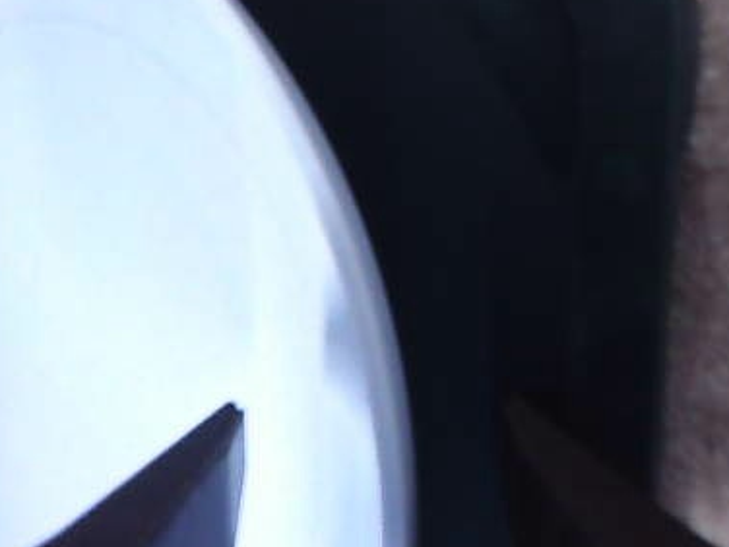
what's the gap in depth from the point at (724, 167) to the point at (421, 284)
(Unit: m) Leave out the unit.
0.021
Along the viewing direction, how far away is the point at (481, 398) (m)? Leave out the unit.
0.127
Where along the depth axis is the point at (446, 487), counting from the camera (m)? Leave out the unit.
0.133
